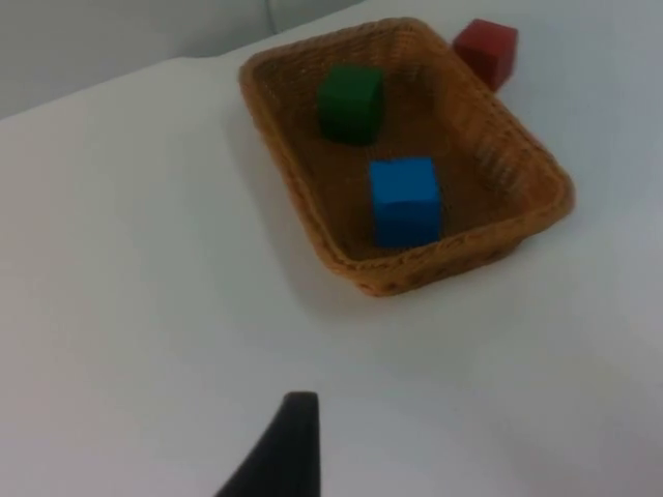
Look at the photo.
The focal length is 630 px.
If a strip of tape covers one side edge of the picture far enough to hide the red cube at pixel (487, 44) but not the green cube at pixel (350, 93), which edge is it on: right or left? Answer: Right
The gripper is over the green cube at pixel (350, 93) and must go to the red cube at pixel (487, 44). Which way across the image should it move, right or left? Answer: Right
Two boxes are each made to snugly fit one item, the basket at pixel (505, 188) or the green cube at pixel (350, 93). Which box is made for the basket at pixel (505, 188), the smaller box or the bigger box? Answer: The bigger box
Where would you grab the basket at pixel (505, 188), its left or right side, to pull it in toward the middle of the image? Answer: Left
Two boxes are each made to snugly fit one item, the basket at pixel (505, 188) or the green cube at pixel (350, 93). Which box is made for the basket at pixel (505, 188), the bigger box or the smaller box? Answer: The bigger box
